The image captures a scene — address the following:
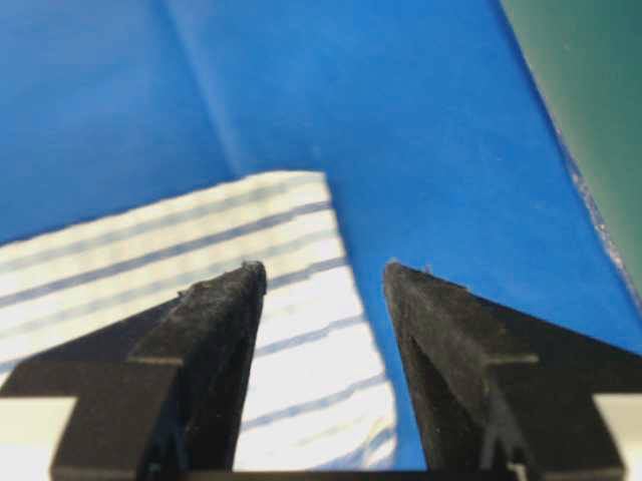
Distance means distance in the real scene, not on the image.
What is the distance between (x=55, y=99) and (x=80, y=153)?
3.0cm

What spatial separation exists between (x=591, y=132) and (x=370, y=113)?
0.378ft

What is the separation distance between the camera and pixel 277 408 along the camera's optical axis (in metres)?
0.280

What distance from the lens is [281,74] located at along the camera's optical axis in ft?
1.062

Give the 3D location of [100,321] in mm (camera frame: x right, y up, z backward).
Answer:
(-93, -31, -281)

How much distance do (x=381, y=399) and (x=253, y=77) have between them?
166 mm

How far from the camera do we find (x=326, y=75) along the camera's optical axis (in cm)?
32.6

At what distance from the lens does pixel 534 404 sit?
7.8cm

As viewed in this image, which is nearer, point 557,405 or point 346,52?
point 557,405

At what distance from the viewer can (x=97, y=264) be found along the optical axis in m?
0.288

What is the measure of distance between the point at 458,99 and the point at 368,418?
16.5 centimetres

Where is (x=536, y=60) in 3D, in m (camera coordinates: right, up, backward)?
(0.116, 0.100, -0.344)

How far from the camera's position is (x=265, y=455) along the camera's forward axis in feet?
0.899

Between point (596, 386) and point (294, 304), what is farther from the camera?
point (294, 304)

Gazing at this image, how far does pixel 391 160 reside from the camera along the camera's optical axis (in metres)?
0.318

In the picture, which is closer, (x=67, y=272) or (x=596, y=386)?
(x=596, y=386)

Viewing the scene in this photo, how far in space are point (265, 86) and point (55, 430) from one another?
269 mm

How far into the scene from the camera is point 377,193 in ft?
1.025

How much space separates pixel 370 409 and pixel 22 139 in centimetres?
20.0

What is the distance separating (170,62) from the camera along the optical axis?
0.318 meters

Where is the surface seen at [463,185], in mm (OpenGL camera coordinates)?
(72, 31, -319)
